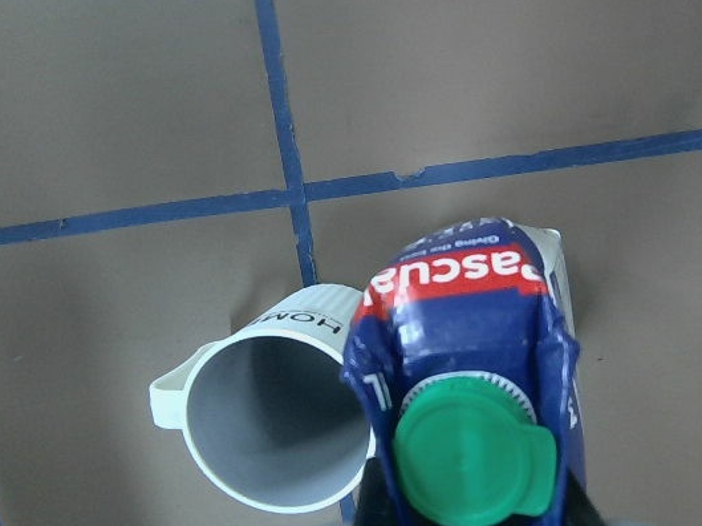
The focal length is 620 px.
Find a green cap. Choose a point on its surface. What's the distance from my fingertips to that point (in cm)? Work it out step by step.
Where the fingertips would meet: at (466, 493), depth ≈ 16.0 cm
Green cap: at (475, 462), depth ≈ 12.5 cm
Ahead = object depth - fingertip depth = 12.5 - 16.0 = -3.5 cm
Right of the fingertips ≈ -0.1 cm
Down from the fingertips ≈ -1.9 cm
Straight-line distance = √(ahead² + right² + down²) = √((-3.5)² + (-0.1)² + (-1.9)²) = 4.0 cm
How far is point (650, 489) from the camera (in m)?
0.348
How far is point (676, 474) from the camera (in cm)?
34.4
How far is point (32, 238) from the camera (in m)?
0.356
